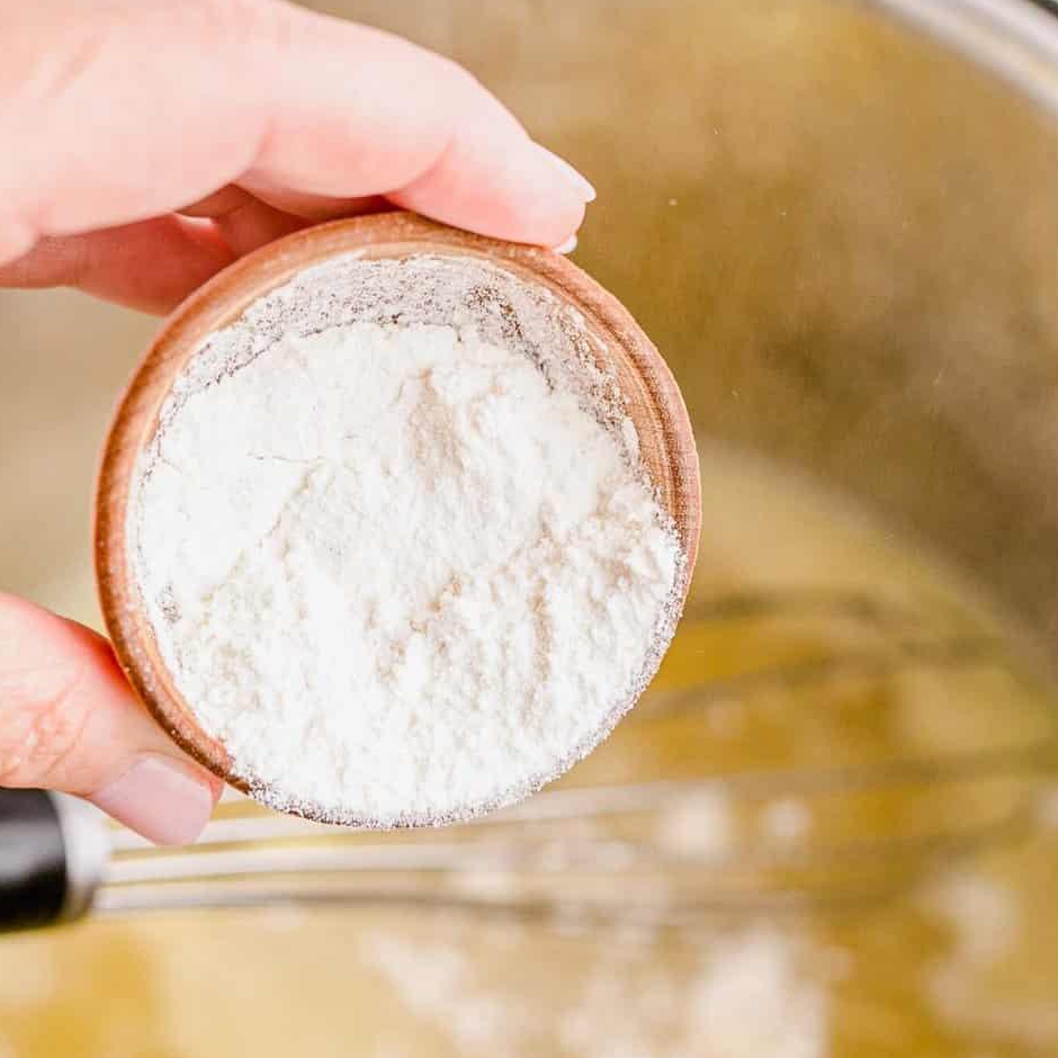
The distance from the small wooden bowl at (283, 268) to the spot at pixel (491, 45) is 99 millimetres.
The distance between the lens and the spot at pixel (940, 243) is 323 millimetres.
From the viewpoint of this photo, the small wooden bowl at (283, 268) is 232 millimetres away.
The estimated depth of the spot at pixel (214, 582) from the camera is 237 millimetres.
The depth at the spot at pixel (491, 45) is 316 millimetres.
